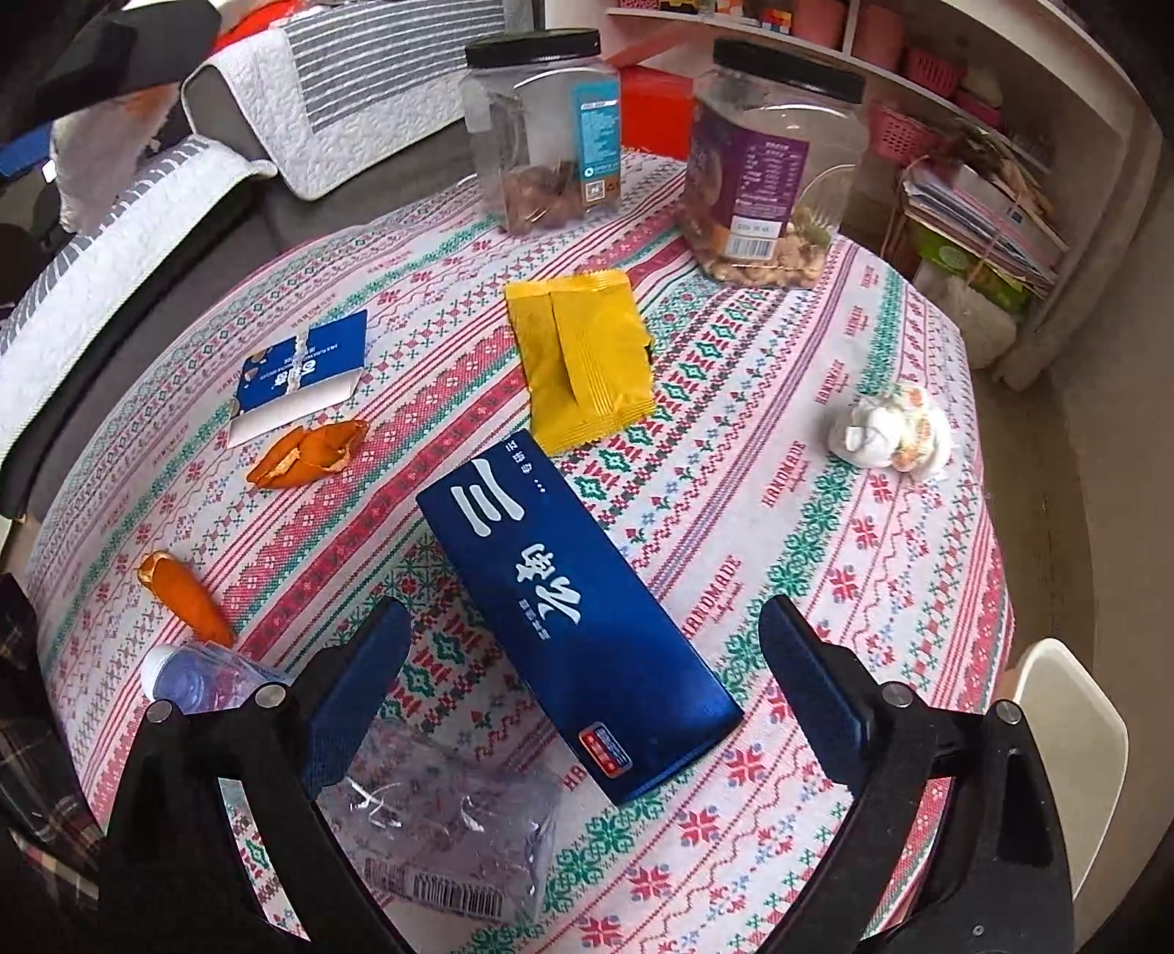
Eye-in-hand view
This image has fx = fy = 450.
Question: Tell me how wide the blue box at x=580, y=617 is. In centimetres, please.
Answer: About 4.1 centimetres.

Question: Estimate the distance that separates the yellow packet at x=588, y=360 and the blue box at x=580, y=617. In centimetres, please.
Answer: About 12.5 centimetres apart.

